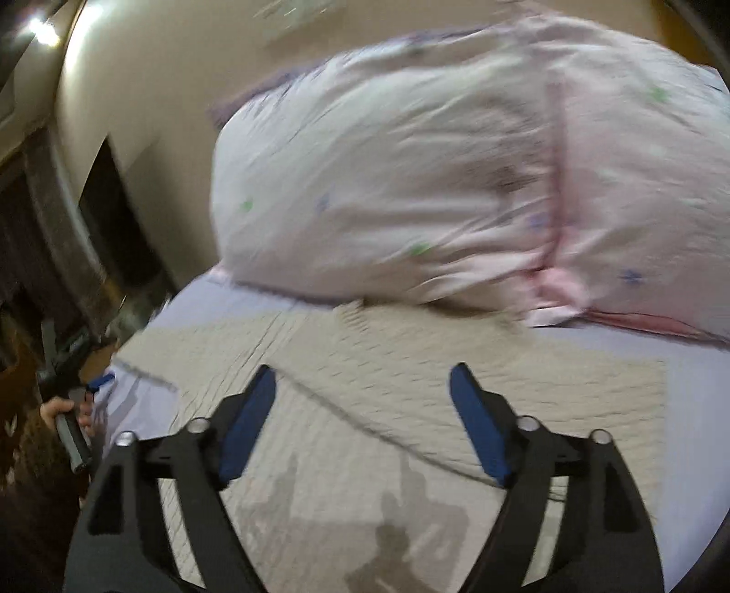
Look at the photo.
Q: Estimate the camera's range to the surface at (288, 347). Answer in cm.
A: 31.0 cm
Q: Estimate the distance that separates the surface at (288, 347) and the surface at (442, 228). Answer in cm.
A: 21.8 cm
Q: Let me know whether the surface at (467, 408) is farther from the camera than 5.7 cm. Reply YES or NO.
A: YES
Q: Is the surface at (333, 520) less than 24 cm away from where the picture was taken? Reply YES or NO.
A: YES
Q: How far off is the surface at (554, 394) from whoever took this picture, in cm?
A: 18.7 cm
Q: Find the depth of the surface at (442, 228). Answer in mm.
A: 296 mm
